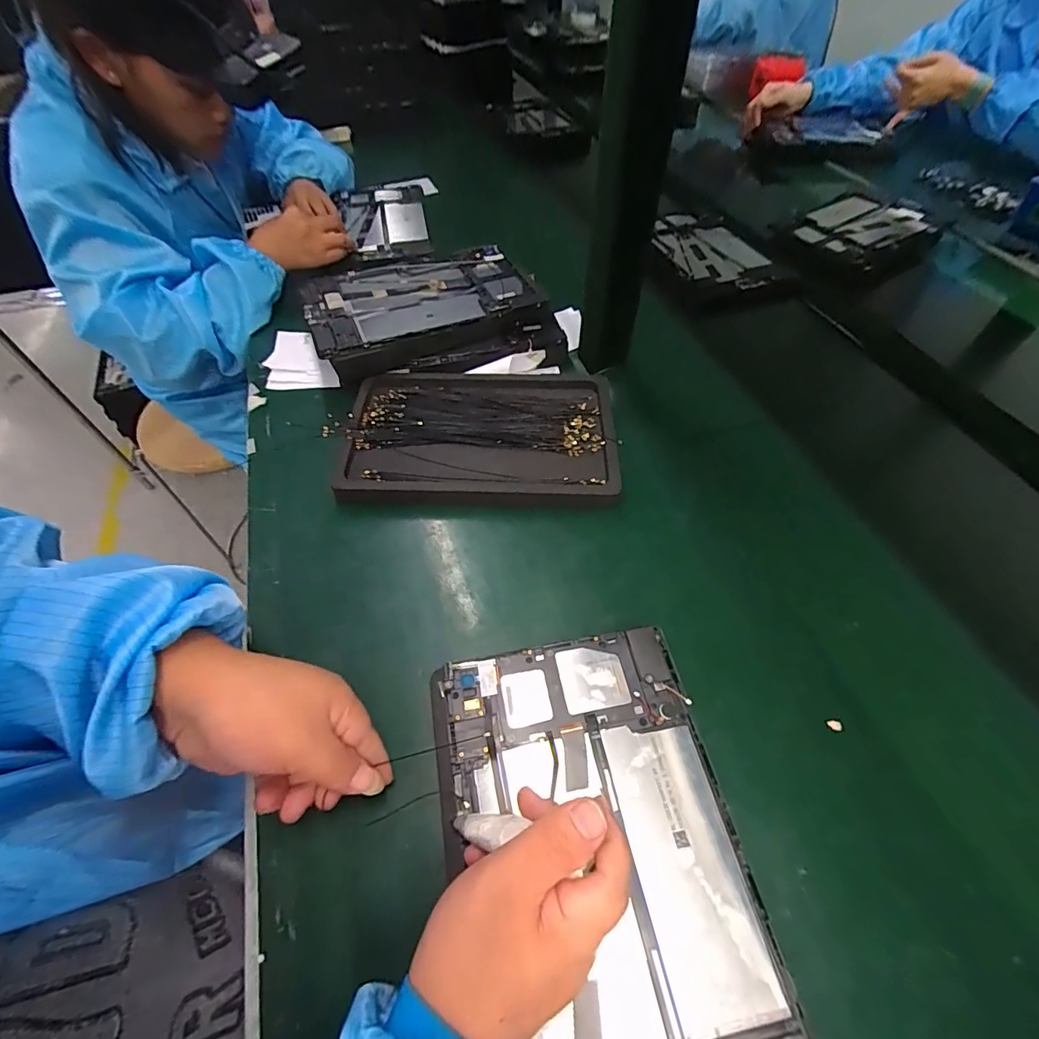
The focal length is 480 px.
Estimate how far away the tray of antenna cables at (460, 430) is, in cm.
45.8
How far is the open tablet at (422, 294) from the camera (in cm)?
53.4
